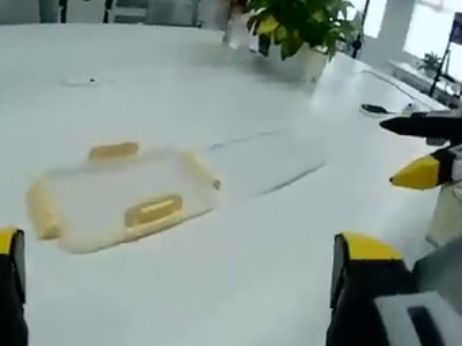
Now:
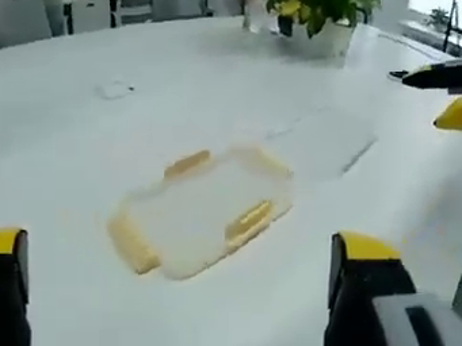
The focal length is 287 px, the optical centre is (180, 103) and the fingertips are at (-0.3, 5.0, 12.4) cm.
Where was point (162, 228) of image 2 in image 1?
[71, 205]
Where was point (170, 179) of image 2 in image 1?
[92, 161]
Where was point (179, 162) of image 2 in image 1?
[102, 148]
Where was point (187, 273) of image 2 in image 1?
[83, 249]
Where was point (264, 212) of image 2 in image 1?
[171, 209]
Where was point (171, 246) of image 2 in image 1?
[75, 222]
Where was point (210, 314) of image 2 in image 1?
[93, 291]
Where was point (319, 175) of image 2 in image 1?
[247, 188]
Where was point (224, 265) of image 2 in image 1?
[124, 250]
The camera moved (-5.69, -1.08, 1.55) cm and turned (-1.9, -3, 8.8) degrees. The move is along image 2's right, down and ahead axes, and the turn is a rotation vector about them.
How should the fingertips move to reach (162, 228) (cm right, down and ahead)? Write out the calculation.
Same point in image 1: (71, 205)
Lens distortion: too large to triangulate
Estimated depth ≈ 25.3 cm
Right of the camera ≈ -1.7 cm
Down from the camera ≈ 11.9 cm
Offset = (right, down, depth) - fingertips = (-1.7, 11.9, 25.3) - (-0.3, 5.0, 12.4) = (-1.4, 6.9, 12.9) cm
Between the fingers? no
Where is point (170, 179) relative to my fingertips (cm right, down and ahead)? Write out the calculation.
Same point in image 1: (92, 161)
Lens distortion: small
With the camera's turn undone = (92, 161) rotated by (1.9, 3, -8.8) degrees = (118, 162)
Disparity in x = 118 - 170 = -52 px
Pixels from centre = 118 - 180 = -62 px
Depth = (focal length × move right - pixels from centre × move ahead) / disparity = (287 × (-5.69) - (-62) × 1.55) / (-52) = (-1633.03 - (-96.1)) / (-52) = -1536.93 / (-52) = 29.6 cm
Right of the camera ≈ -1.1 cm
Down from the camera ≈ 8.1 cm
Offset = (right, down, depth) - fingertips = (-1.1, 8.1, 29.6) - (-0.3, 5.0, 12.4) = (-0.8, 3.1, 17.2) cm
Between the fingers? no
